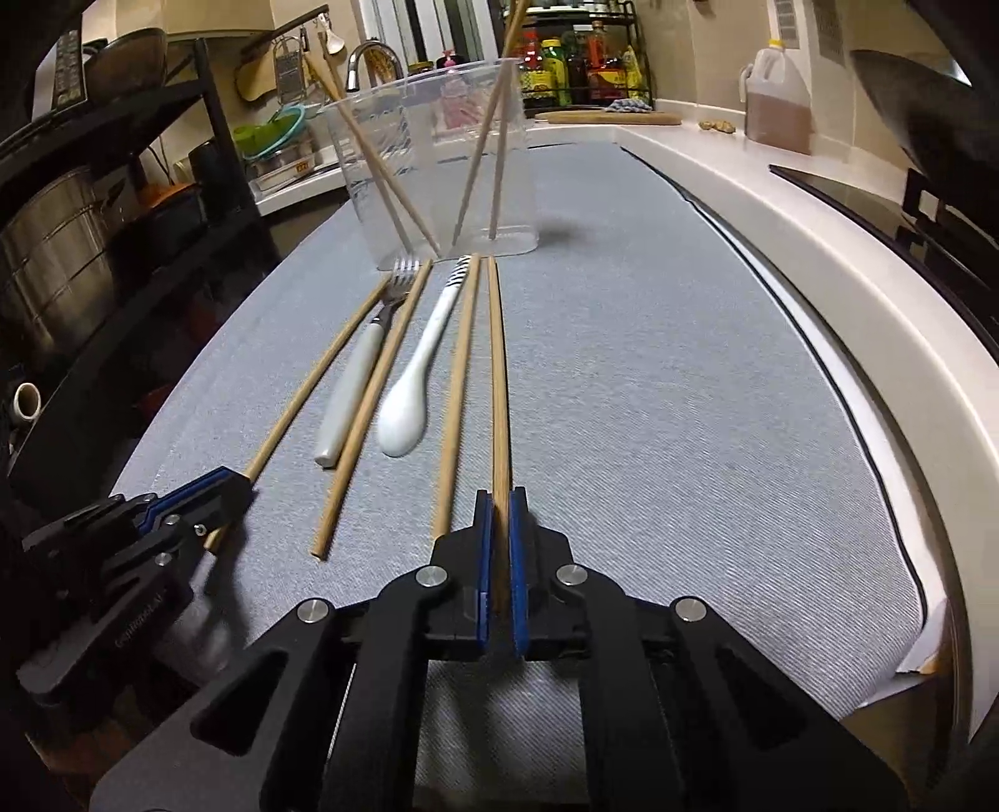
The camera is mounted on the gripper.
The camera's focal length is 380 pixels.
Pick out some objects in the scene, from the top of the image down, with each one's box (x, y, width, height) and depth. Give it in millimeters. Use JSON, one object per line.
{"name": "clear plastic container", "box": [325, 59, 213, 211], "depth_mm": 210}
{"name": "wooden cutting board", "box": [535, 111, 147, 15], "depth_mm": 622}
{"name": "white spoon", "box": [376, 257, 94, 200], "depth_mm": 161}
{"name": "fork with white handle", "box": [313, 260, 105, 208], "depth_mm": 180}

